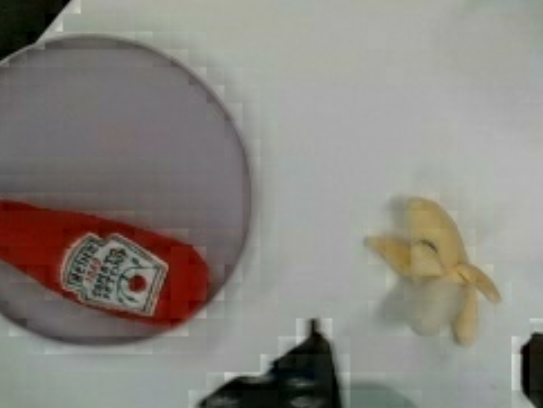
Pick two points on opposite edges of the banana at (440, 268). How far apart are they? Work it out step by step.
Real size ≈ 6.2 cm
Edge pixels: (402, 293), (466, 252)
Size in the image = √((466 - 402)² + (293 - 252)²) = 76 px
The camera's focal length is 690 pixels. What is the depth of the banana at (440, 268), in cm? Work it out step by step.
Depth = focal length × real size / size in the image = 690 × 6.2 / 76 = 56.3 cm
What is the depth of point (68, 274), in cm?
50.8
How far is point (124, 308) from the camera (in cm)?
51.1
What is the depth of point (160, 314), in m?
0.514
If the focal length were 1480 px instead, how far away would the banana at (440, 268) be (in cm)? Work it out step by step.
Depth = focal length × real size / size in the image = 1480 × 6.2 / 76 = 120.7 cm
